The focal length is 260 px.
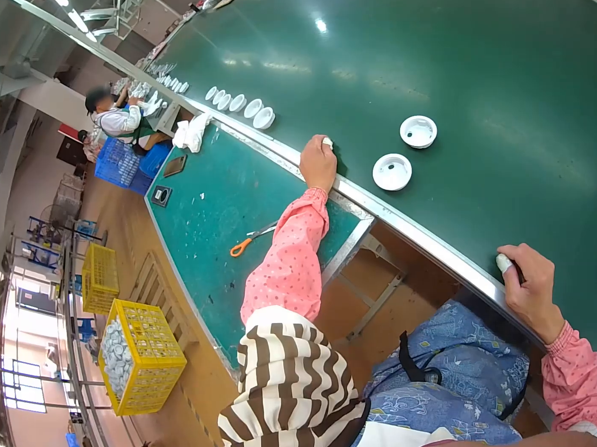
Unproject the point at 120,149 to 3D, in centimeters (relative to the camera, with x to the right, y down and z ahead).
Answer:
(-181.5, -75.3, 213.2)

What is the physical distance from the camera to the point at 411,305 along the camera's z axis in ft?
3.307

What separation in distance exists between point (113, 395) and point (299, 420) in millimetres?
2396

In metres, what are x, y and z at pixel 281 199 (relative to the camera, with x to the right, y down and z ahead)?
(-0.039, -0.056, 0.612)

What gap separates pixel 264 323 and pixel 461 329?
1.419 ft

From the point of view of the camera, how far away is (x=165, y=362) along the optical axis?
1373 millimetres

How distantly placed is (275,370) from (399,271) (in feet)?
2.965

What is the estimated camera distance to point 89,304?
255.1 centimetres

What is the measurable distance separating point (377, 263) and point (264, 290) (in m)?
0.872

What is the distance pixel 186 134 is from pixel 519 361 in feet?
4.036

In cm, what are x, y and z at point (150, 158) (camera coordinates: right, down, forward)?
(-121.2, -53.5, 185.3)

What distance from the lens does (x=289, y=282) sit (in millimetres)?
368

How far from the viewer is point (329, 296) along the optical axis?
113.1cm

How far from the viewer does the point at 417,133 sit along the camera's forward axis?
17.69 inches

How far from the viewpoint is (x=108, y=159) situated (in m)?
1.985

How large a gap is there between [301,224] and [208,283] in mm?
385

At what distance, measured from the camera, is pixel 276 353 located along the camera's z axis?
258 mm

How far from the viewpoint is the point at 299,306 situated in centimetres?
33.9
